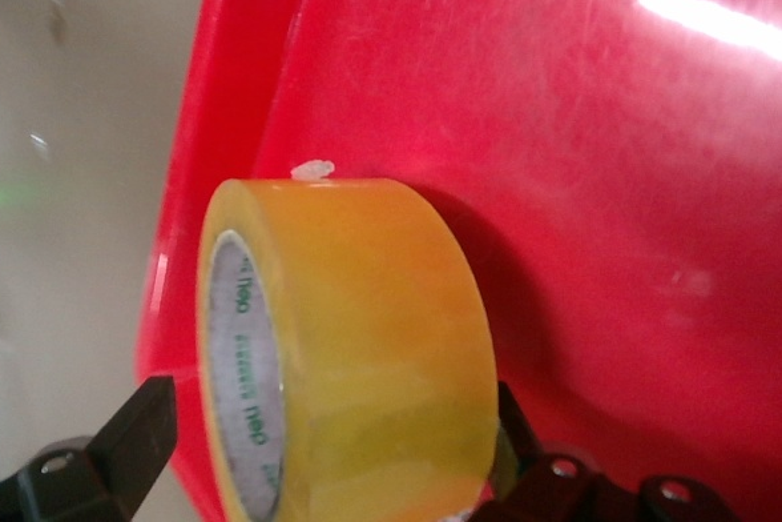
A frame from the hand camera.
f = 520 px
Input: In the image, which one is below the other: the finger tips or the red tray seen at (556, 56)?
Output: The finger tips
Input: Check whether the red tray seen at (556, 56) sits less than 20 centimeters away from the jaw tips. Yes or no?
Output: Yes
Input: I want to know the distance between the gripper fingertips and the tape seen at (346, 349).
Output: Around 6.2 centimeters
